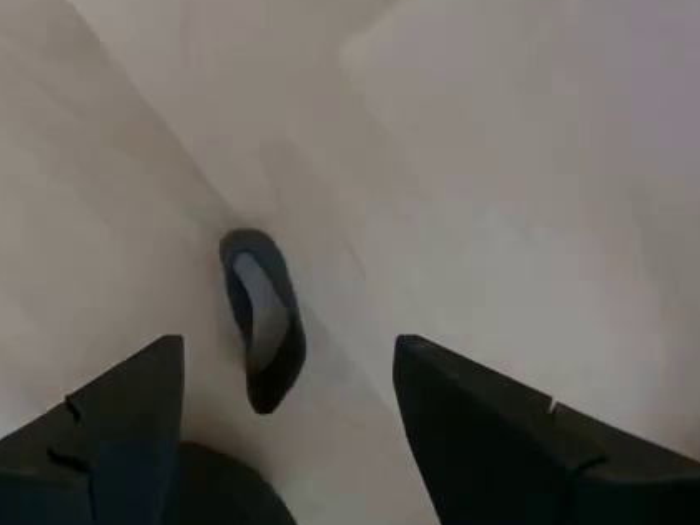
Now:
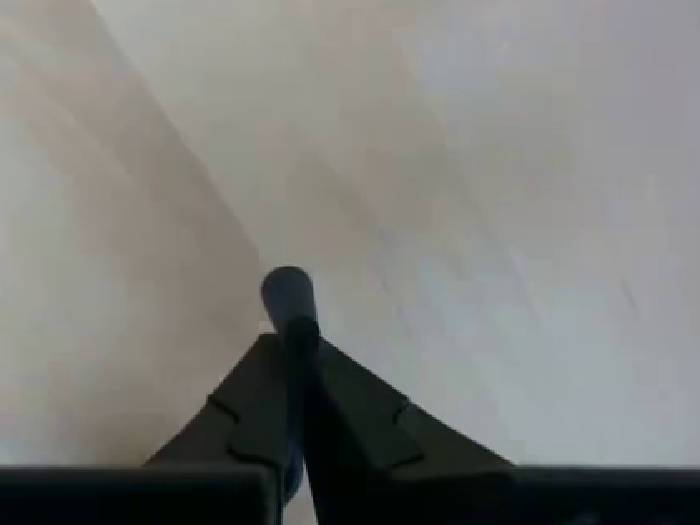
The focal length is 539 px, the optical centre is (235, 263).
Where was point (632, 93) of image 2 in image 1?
[517, 86]
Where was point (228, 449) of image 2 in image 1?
on the gripper
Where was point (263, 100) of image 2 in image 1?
[250, 108]
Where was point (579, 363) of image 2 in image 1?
[503, 289]
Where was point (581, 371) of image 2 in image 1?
[505, 296]
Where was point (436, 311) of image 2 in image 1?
[393, 259]
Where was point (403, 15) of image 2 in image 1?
[349, 40]
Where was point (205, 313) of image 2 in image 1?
[215, 276]
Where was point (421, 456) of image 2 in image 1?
on the gripper
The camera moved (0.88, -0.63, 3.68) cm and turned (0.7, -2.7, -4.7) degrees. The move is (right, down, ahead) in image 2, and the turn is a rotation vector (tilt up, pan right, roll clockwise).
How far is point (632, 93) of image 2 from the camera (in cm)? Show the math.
Same point in image 1: (517, 86)
Lens distortion: small
With the camera's turn undone = (517, 86) rotated by (-0.7, 2.7, 4.7) degrees = (563, 114)
Parallax in x = 563 - 632 = -69 px
Pixels from centre = 563 - 235 = 328 px
Depth = (focal length × move right - pixels from centre × move ahead) / parallax = (539 × 0.88 - 328 × 3.68) / (-69) = (474.32 - 1207.04) / (-69) = -732.72 / (-69) = 10.6 cm
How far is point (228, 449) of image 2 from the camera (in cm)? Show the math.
Same point in image 1: it moves with the camera, so can't triangulate
Depth ≈ 6.1 cm
